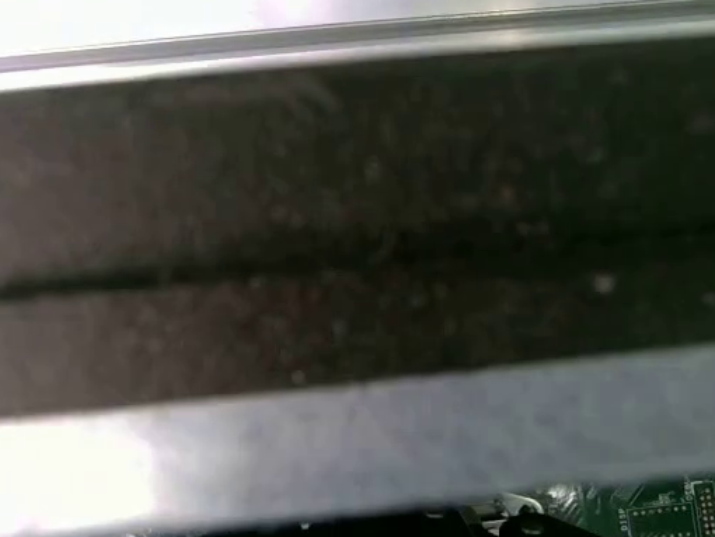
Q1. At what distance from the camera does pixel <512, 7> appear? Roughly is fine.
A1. 21 cm.

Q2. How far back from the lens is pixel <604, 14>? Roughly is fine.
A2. 21 cm.

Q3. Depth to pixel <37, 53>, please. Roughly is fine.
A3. 20 cm.

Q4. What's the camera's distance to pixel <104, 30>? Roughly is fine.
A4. 20 cm.

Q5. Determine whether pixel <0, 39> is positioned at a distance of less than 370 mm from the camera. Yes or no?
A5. Yes.

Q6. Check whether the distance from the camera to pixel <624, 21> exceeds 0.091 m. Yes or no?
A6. Yes.

